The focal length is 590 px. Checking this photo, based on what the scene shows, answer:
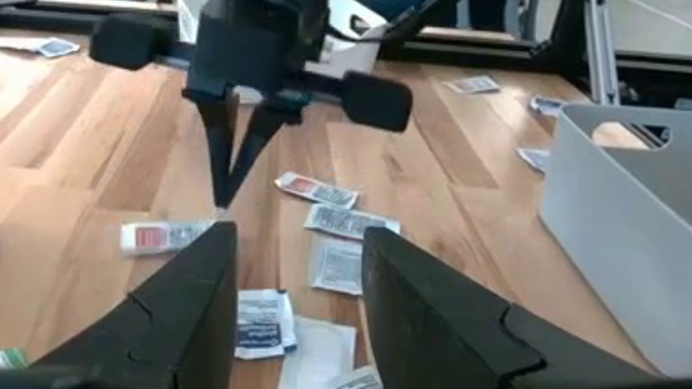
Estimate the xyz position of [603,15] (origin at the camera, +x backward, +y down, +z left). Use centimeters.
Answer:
(-70.4, -20.5, -29.0)

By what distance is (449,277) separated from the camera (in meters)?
0.087

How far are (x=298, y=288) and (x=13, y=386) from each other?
320 mm

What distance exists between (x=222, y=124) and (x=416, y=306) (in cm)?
27.9

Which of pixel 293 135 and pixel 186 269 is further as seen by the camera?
pixel 293 135

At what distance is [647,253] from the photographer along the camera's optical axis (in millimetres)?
338

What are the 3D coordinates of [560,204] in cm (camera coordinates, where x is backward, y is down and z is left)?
(-42.8, 0.6, -14.4)

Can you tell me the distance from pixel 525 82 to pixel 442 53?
0.348ft

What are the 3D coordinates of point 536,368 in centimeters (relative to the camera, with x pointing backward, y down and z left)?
(-6.5, 1.8, -1.9)

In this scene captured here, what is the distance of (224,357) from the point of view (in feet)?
0.279

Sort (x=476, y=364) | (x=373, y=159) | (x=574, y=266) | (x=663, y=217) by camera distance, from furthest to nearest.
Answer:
(x=373, y=159), (x=574, y=266), (x=663, y=217), (x=476, y=364)

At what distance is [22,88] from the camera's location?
1.756ft

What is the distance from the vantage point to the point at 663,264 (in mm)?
326

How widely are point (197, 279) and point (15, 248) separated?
314 millimetres

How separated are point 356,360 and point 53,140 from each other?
1.025 ft

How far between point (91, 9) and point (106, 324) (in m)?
0.801

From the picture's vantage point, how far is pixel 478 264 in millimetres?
399

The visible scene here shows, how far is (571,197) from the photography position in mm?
413

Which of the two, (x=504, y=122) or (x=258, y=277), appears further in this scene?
(x=504, y=122)

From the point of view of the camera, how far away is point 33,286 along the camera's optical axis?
31.1 cm

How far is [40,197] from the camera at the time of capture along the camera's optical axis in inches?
15.10

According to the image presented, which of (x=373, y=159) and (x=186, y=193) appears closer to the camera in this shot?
(x=186, y=193)

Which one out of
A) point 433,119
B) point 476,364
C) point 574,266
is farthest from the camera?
point 433,119
